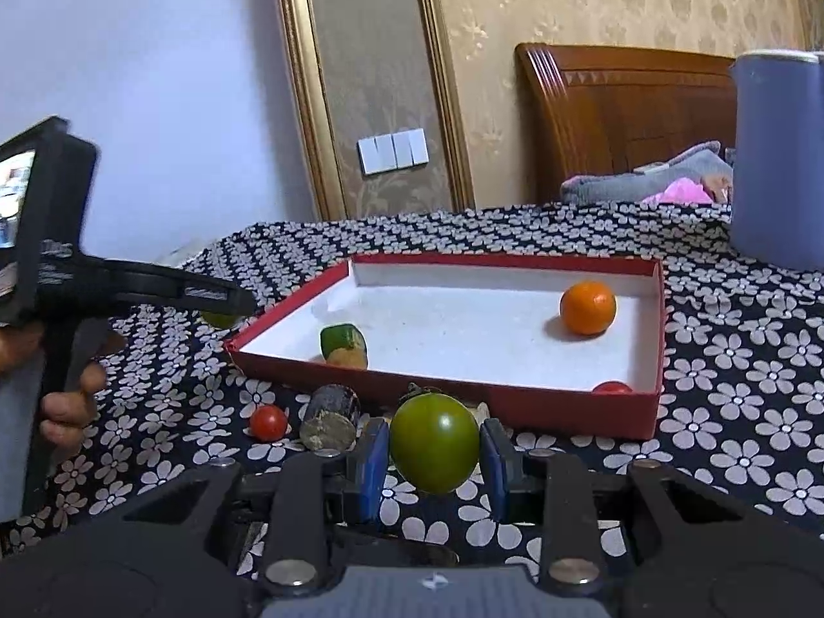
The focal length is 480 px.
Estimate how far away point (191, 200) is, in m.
1.07
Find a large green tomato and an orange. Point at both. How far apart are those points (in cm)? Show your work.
Large green tomato: pixel (436, 439), depth ≈ 12.5 cm
Orange: pixel (586, 306), depth ≈ 33.8 cm
Difference across the image ≈ 11.7 cm
Depth difference = 33.8 - 12.5 = 21.3 cm
Total distance = √(difference across the image² + depth difference²) = √(11.7² + 21.3²) = 24.3 cm
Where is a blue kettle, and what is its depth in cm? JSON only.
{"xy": [794, 206], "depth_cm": 38.3}
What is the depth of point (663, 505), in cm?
7.0
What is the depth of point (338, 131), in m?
1.10
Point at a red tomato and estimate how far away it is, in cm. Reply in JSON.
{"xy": [267, 425], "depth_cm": 29.3}
